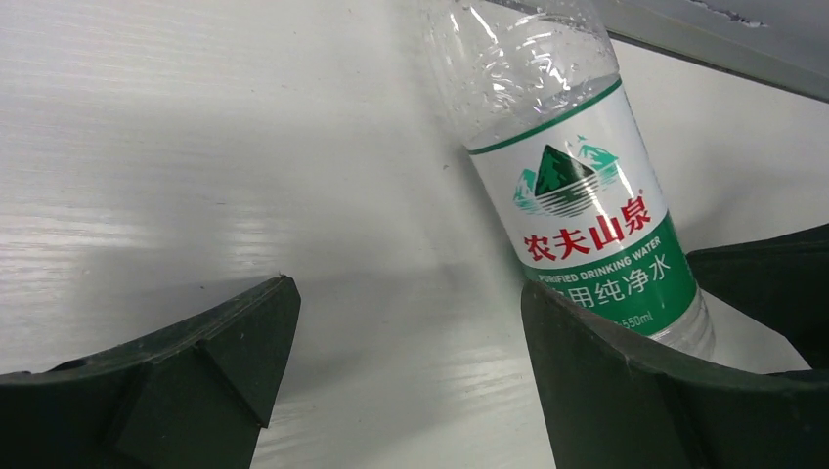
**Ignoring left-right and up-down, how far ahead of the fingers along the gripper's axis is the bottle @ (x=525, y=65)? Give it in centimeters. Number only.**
6.0

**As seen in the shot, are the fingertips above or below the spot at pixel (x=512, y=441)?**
Above

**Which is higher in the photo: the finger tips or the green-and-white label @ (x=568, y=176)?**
The green-and-white label @ (x=568, y=176)

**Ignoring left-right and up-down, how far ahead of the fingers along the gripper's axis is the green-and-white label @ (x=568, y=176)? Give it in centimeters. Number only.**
2.7

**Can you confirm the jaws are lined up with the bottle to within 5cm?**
No

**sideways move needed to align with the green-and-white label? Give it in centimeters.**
5.5 right

